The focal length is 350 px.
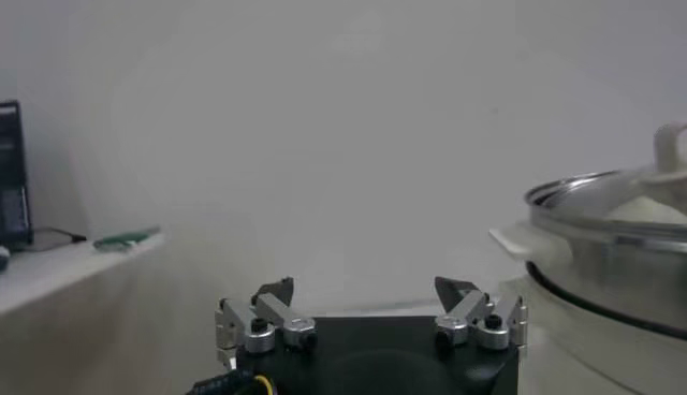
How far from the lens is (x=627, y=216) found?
14.21 inches

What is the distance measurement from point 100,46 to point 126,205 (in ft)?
0.944

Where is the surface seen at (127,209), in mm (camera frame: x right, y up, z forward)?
(-417, -17, 664)

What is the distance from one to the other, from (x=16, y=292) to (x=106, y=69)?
44.8 cm

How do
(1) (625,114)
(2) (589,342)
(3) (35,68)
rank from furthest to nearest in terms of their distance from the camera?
(3) (35,68), (1) (625,114), (2) (589,342)

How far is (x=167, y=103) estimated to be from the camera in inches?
24.73

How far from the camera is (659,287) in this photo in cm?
21.9

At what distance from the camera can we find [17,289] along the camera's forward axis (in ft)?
1.133

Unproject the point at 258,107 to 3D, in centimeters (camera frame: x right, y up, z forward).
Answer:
(-15.5, 16.2, 61.5)

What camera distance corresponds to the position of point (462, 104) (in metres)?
0.583

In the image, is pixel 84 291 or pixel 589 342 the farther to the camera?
pixel 84 291

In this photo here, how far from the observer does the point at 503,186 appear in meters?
0.599

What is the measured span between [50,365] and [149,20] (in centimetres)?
71.2

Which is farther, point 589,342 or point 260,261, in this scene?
point 260,261

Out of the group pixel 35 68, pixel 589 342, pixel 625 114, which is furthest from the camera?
pixel 35 68

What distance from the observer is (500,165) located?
0.594 m

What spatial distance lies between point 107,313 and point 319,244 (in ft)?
1.490

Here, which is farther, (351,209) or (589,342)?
(351,209)

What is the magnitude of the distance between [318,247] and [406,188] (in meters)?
0.190

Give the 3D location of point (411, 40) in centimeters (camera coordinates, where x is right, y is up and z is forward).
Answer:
(10.6, 26.2, 57.3)

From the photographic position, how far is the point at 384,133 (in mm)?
603

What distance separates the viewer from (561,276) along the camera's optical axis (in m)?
0.284

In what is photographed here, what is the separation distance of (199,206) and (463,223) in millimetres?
479
